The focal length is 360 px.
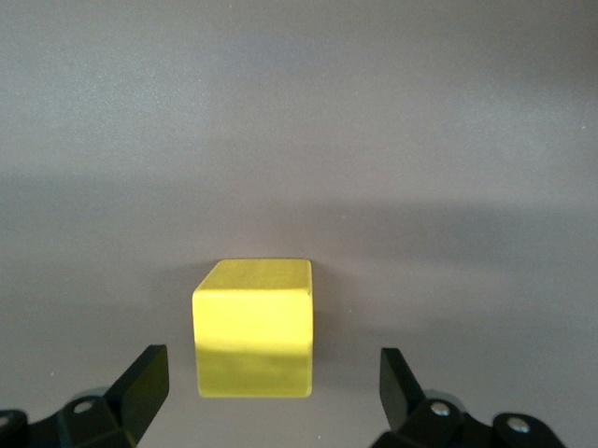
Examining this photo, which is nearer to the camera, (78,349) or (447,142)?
(447,142)

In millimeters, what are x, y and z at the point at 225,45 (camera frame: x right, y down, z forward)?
(-36, -87, 173)

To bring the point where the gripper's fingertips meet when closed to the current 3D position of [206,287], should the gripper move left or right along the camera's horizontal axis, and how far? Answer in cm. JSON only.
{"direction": "left", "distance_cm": 3.0}

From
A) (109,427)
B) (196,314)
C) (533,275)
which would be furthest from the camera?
(533,275)

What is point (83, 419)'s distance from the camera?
3.95 inches

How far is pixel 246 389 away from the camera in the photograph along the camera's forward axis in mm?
154

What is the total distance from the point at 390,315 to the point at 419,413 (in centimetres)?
9.4

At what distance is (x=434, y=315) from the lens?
19.6 cm

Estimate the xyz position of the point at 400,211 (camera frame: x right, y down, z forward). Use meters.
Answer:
(0.051, -0.007, 0.186)

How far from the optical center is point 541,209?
186 mm

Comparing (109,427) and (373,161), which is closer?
(109,427)

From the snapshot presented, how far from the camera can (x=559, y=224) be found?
18.7 cm

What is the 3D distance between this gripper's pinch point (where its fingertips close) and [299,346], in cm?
1.8

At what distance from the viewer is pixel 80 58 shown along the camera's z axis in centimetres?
17.4

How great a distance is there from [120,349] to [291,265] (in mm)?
110

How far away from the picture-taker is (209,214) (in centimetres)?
18.8

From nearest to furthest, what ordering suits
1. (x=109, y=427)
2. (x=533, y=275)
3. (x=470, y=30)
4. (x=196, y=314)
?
(x=109, y=427) → (x=196, y=314) → (x=470, y=30) → (x=533, y=275)

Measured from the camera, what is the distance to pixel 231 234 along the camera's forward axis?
0.190 metres

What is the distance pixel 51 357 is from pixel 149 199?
10.9 centimetres

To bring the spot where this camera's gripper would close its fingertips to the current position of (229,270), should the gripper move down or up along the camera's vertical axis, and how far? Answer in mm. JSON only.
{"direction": "up", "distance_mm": 38}

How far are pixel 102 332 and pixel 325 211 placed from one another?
0.462ft

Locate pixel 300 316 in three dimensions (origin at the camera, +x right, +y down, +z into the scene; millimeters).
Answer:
(0, 38, 150)

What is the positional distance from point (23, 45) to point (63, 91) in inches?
1.04

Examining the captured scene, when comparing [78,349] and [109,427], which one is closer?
[109,427]

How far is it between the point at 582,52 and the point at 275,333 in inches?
7.68

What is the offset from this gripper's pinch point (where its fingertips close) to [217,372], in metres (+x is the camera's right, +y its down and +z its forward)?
(-0.025, 0.003, -0.012)

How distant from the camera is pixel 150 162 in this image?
0.183 meters
